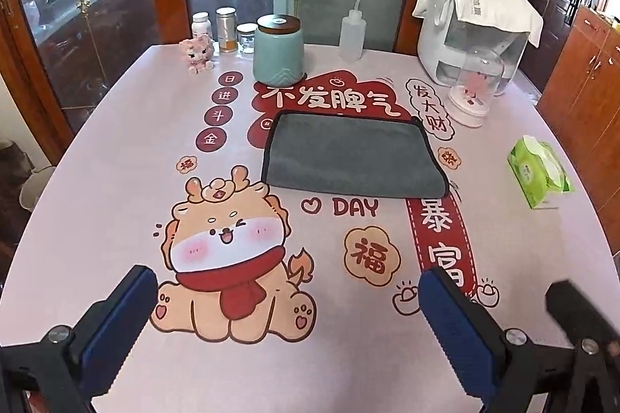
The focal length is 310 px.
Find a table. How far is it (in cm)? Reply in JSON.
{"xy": [95, 161], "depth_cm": 50.5}
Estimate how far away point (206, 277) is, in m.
0.378
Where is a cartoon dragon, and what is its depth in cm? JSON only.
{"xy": [231, 253], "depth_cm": 40.2}
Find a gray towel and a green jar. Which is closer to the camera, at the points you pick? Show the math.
Gray towel: at (352, 153), depth ≈ 50.3 cm
Green jar: at (279, 50), depth ≈ 57.9 cm
Comparison: 50.3 < 57.9
Answer: gray towel
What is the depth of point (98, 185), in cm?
47.1
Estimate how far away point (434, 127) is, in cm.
58.3
